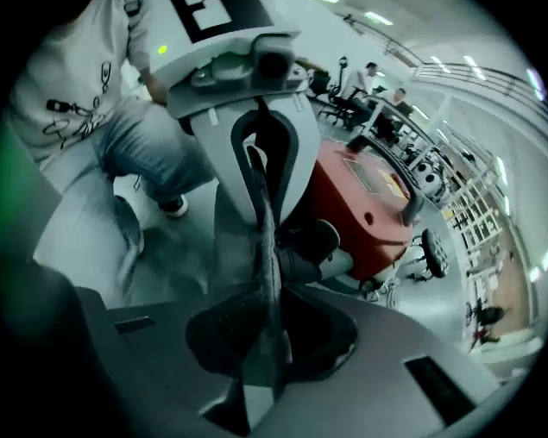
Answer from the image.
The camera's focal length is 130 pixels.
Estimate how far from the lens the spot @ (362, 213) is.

10.2 centimetres

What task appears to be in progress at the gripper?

The gripper appears to be holding or closing on a thin, dark strip of material between its jaws.

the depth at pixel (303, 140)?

9.2 centimetres

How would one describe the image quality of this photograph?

The image is somewhat soft, with strong fisheye distortion and dark corners.

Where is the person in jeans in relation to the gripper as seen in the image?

To the left of the gripper

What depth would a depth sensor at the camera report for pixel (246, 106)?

7.4 centimetres

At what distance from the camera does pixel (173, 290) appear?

35.8 centimetres

